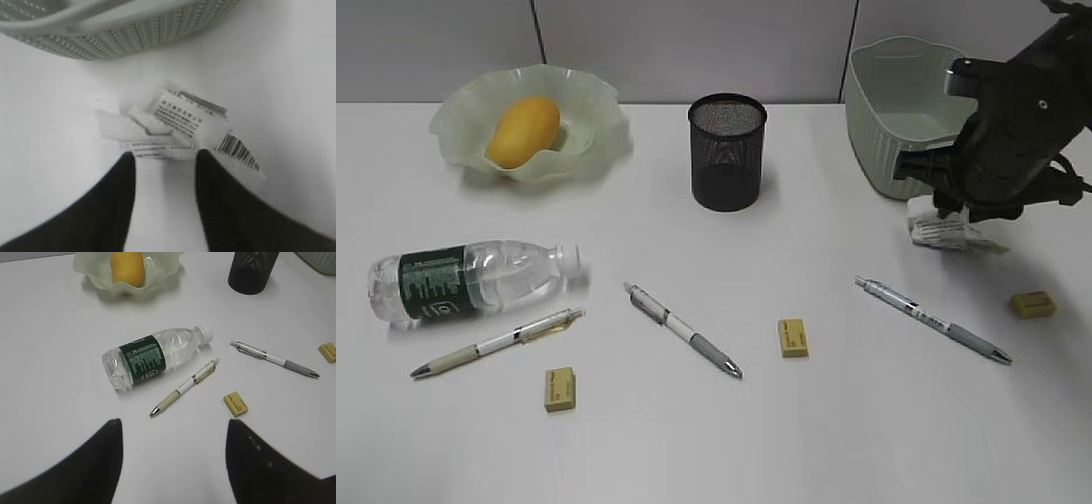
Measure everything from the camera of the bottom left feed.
Lateral offset direction of the cream-barrelled pen at pixel (x=184, y=387) relative to the TCP: left or right? Looks like right.
Is the gripper going to be short of the cream-barrelled pen at pixel (x=184, y=387) even after moving 17 cm in the direction it points? Yes
